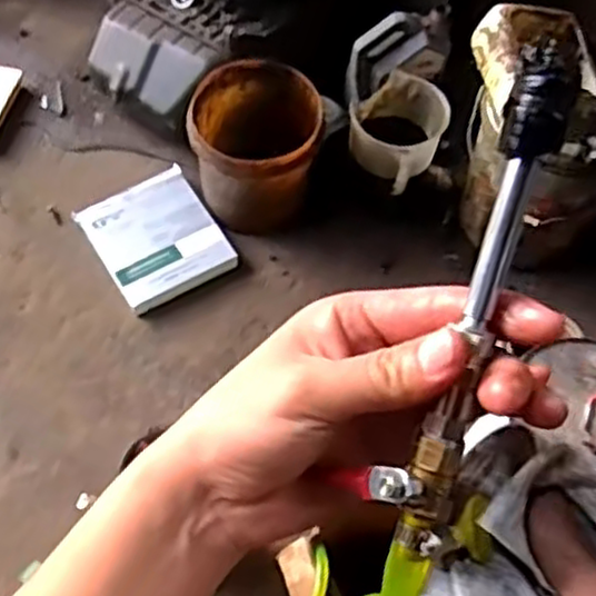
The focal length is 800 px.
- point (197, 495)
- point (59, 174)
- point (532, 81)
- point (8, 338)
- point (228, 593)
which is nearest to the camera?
point (532, 81)

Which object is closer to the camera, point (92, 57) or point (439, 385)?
point (439, 385)

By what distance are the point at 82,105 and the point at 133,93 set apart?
0.616 feet

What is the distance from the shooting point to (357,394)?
26.7 centimetres

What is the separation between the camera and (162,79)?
177.5 centimetres

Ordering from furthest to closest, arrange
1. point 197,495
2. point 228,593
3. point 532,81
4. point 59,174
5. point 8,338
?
point 59,174 > point 8,338 > point 228,593 > point 197,495 > point 532,81

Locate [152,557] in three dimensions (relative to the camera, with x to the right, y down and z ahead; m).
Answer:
(-0.055, 0.098, 0.290)

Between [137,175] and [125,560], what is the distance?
1.59 m

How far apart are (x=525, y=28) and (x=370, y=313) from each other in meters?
1.30

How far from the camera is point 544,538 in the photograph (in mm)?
299

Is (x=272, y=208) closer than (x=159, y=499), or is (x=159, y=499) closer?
(x=159, y=499)

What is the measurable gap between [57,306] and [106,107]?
542mm

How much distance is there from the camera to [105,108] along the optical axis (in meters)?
1.92

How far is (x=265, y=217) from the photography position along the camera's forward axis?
169.2cm

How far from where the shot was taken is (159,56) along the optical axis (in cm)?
177.3

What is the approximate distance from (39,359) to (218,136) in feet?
1.99

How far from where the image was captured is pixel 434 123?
1.65 meters

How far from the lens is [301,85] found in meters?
1.67

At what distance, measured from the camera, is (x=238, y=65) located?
5.508 ft

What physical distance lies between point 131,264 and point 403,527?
147.0cm

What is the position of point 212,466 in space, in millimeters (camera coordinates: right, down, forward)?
(-30, 60, 279)

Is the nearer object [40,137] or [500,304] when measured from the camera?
[500,304]

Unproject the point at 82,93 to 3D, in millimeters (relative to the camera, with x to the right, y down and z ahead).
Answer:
(-515, -480, 1935)
